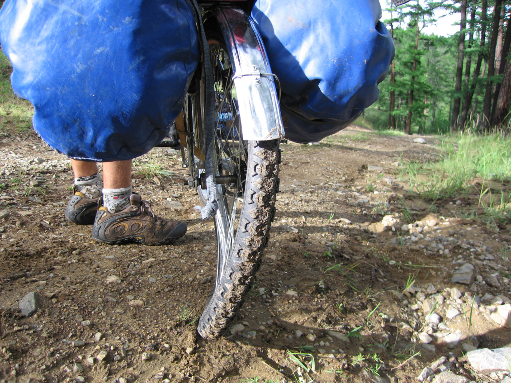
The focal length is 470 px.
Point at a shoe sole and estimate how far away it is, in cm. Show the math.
Pixel: (140, 240)
Endpoints: (95, 239), (186, 232)
Apparent span = √((186 - 95)² + (239 - 232)²) = 91 px
Actual span ≈ 26.8 cm
Depth = focal length · actual span / apparent span = 470 · 26.8 / 91 = 138.4 cm
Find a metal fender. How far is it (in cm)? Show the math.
Pixel: (251, 77)
Endpoints: (233, 8), (268, 139)
Apparent span = √((268 - 233)² + (139 - 8)²) = 136 px
Actual span ≈ 24.3 cm
Depth = focal length · actual span / apparent span = 470 · 24.3 / 136 = 84.0 cm
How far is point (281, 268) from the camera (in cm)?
133.2
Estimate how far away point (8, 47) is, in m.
0.805
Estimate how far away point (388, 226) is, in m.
1.718
